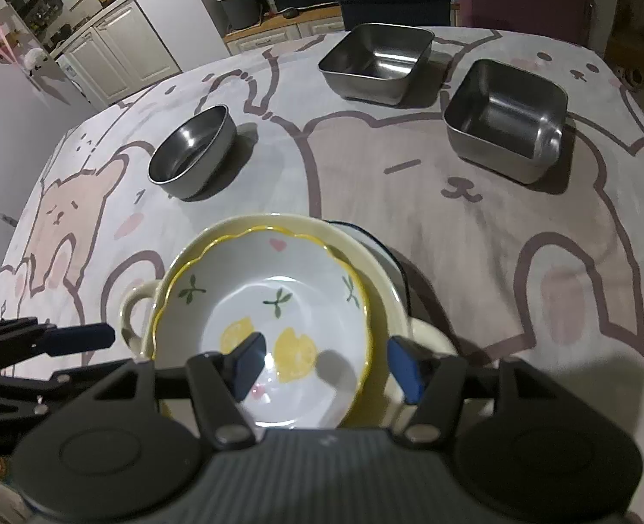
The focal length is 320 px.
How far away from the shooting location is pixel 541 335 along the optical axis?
192 millimetres

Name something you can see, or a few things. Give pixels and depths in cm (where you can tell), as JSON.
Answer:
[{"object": "dark-rimmed plate", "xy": [384, 251], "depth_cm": 20.6}, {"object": "white lemon-print bowl", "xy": [267, 311]}, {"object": "round steel bowl", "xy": [194, 151]}, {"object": "cream two-handled dish", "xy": [384, 277]}]

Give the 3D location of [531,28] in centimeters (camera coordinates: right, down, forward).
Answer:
(115.2, -130.7, 112.8)

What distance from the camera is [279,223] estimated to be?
8.39 inches

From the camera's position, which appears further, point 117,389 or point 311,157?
point 311,157

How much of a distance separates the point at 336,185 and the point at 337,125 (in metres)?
0.085

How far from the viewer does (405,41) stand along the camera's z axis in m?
0.335

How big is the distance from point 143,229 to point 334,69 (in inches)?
11.58

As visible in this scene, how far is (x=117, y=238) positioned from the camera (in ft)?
1.151

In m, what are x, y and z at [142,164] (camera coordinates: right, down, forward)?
(-0.261, -0.142, 0.401)

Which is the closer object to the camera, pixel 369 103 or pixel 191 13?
pixel 369 103

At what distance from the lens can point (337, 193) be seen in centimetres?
28.8

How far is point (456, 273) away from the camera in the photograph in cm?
22.9

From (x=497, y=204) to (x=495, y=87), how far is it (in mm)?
153

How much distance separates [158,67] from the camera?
6.340 ft

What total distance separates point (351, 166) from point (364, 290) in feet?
0.510

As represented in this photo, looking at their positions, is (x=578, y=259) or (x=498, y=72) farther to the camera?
(x=498, y=72)

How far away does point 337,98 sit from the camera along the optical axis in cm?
34.7
